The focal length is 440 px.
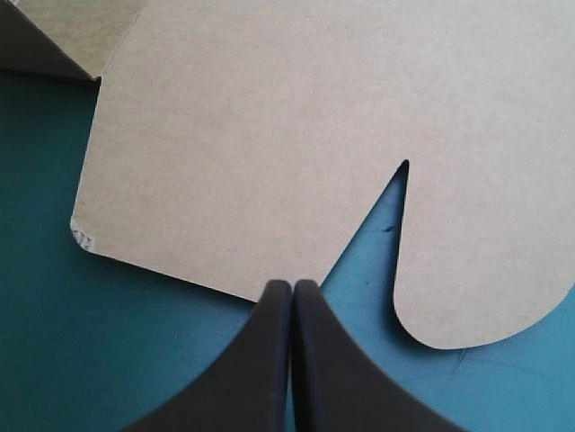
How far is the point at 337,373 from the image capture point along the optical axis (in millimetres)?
76

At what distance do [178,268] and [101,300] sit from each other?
0.042 m

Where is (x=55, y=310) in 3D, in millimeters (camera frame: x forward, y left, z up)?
(215, 111, -55)

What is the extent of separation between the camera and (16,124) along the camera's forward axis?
0.261 meters

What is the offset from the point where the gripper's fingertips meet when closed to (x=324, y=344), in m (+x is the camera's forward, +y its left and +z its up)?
(-0.036, -0.006, 0.003)

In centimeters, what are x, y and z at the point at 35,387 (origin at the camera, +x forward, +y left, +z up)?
(20.0, 11.2, -8.6)

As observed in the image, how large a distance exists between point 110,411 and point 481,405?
0.527ft

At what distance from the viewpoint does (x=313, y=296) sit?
10.6 cm

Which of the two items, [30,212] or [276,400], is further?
[30,212]

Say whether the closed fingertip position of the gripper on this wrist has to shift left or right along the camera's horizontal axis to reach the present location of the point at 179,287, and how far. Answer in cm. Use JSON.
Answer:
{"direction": "left", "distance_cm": 5.4}

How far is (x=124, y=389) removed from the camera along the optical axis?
0.202 metres

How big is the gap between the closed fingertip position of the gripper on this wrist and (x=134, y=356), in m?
0.120

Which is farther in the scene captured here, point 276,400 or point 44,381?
point 44,381

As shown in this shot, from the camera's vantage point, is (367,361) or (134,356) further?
(134,356)

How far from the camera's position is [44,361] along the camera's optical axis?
0.672 feet

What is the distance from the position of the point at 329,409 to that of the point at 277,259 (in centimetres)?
15.1

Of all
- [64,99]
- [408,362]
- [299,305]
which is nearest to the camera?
[299,305]

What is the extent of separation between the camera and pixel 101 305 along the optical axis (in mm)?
218

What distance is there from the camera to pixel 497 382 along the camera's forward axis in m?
0.193

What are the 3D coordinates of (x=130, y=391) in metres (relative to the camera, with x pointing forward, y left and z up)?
(0.201, 0.070, -0.088)

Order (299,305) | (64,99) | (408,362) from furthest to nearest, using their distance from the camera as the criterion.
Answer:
1. (64,99)
2. (408,362)
3. (299,305)

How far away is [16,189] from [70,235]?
43 millimetres

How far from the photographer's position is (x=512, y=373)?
19.4 centimetres

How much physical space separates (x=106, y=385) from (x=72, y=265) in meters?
0.062

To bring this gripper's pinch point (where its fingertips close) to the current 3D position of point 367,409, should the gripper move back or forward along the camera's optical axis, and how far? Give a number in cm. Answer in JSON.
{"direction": "back", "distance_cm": 5.8}

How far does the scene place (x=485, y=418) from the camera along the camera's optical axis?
7.38 inches

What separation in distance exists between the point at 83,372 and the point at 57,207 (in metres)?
0.087
